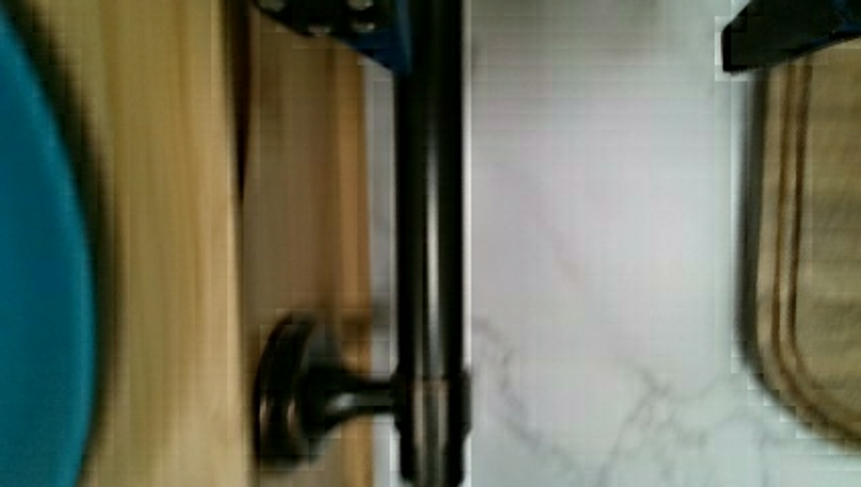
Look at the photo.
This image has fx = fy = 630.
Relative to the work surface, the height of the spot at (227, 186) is 13.0 cm.
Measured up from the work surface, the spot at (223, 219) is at 13.0 cm.
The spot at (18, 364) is 14.1 cm above the work surface.
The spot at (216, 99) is 13.0 cm above the work surface.
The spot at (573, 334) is 0.0 cm above the work surface.
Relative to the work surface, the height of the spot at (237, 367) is 13.0 cm.
